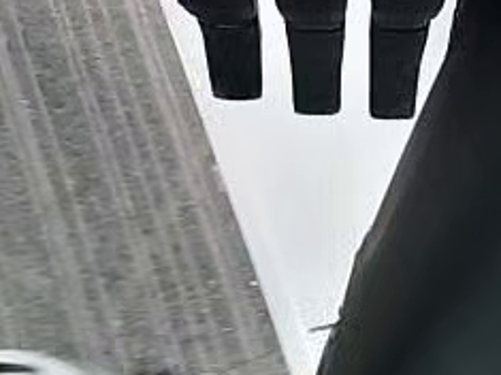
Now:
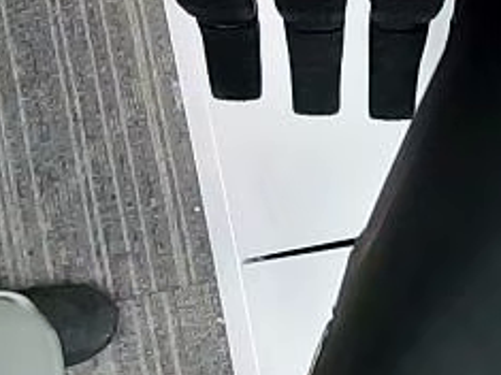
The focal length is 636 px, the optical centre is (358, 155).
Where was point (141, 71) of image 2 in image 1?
[183, 161]
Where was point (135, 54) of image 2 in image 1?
[175, 146]
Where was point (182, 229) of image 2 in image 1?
[242, 304]
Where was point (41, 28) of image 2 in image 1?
[86, 138]
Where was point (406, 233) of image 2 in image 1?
on the gripper
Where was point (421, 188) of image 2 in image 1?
on the gripper
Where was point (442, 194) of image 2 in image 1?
on the gripper
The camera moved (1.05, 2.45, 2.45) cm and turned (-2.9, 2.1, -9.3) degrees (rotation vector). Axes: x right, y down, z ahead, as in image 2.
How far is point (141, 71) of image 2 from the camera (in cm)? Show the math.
In image 1: (183, 161)
Lens distortion: small
Corrected for the turn = (183, 161) rotated by (2.9, -2.1, 9.3) degrees = (161, 98)
Shift in y = 98 − 71 = 27 px
Pixels from centre = 98 − 155 = -57 px
Depth = (focal length × move down − pixels from centre × move ahead) ÷ shift = (636 × 2.45 − (-57) × 2.45) ÷ 27 = (1558.2 − (-139.65)) ÷ 27 = 1697.85 ÷ 27 = 62.9 cm
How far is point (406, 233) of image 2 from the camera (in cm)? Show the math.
In image 1: it moves with the camera, so can't triangulate
Estimated depth ≈ 6.2 cm
